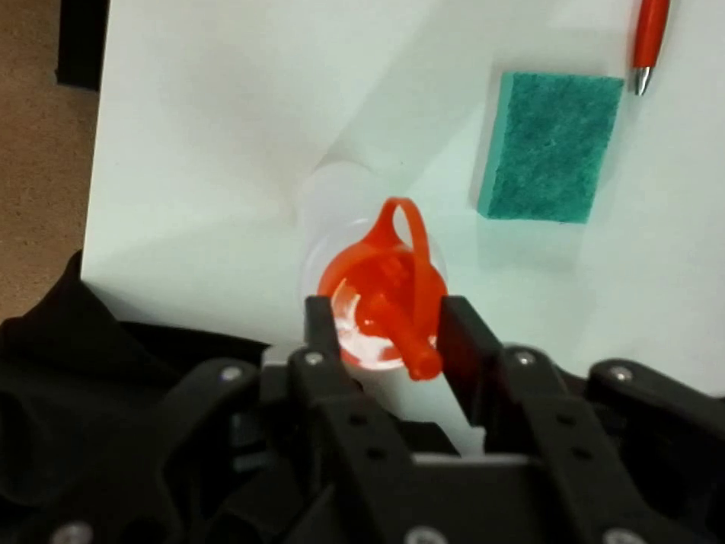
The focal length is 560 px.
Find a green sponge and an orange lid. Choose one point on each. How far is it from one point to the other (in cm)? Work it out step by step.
Green sponge: at (557, 108), depth ≈ 30.9 cm
Orange lid: at (388, 272), depth ≈ 18.6 cm
Offset across the image ≈ 14.8 cm
Depth offset = 30.9 − 18.6 = 12.3 cm
Distance = √(offset across the image² + depth offset²) = √(14.8² + 12.3²) = 19.2 cm
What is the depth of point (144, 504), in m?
0.09
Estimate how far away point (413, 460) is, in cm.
8.9
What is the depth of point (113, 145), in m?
0.33
